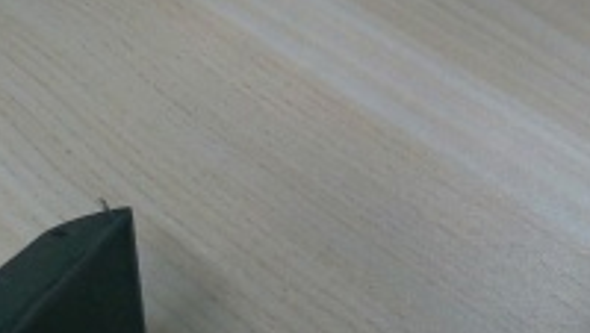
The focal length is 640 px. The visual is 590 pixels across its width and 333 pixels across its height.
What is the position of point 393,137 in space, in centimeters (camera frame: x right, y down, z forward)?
(1.9, -0.5, 11.9)

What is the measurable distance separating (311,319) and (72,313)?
4.3cm

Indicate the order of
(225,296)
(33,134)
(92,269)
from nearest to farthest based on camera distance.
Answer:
(92,269), (225,296), (33,134)

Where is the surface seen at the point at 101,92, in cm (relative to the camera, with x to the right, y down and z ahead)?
(-3.7, -1.4, 13.0)

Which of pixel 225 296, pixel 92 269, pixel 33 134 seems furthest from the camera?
pixel 33 134

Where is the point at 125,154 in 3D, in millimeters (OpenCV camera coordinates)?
(-31, -2, 122)

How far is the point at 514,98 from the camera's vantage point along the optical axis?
121 mm

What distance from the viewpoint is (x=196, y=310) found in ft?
0.346

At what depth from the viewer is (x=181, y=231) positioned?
113mm

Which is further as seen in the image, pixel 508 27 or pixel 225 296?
pixel 508 27

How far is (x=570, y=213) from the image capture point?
10.8cm

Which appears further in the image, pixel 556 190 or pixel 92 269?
pixel 556 190

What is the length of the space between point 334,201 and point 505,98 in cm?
4.0

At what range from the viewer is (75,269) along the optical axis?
0.072 meters

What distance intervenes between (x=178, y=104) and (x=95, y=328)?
0.198 feet

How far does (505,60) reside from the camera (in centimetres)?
12.6

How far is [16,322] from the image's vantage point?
0.202ft

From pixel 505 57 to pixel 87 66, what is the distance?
84 millimetres

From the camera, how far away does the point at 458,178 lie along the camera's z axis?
11.4 centimetres

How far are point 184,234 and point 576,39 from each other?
3.41 inches

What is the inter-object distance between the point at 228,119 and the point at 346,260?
3.7 cm

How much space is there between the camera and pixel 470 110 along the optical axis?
0.121 meters

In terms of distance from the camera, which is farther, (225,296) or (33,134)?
(33,134)
